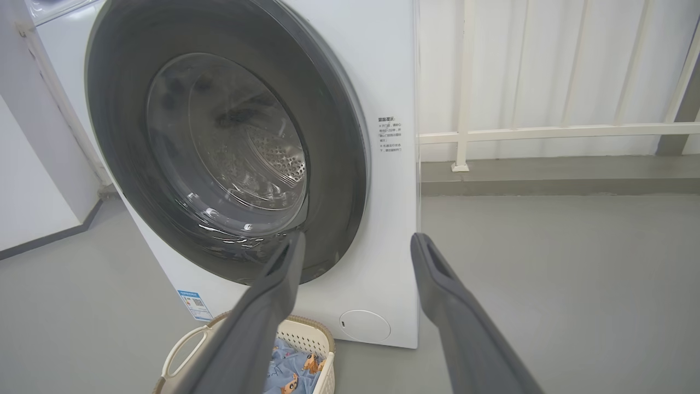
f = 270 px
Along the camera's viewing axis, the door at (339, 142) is 312 mm out.
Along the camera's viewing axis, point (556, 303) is 607 mm out.
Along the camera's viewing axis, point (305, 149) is 354 mm out.
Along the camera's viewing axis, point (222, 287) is 584 mm out.
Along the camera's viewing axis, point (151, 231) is 551 mm out.
